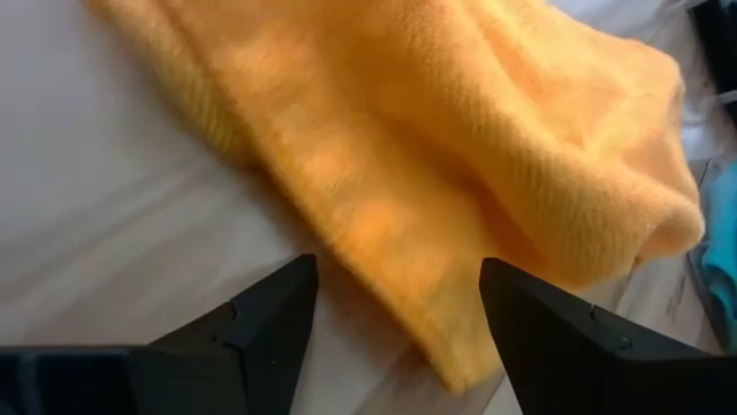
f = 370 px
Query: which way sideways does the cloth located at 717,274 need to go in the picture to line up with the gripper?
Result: Left.
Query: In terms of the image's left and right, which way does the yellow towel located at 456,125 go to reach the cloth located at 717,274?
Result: Right.
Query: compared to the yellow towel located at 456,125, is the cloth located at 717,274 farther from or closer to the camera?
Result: Farther.
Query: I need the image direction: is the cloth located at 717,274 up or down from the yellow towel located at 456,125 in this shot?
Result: Down.
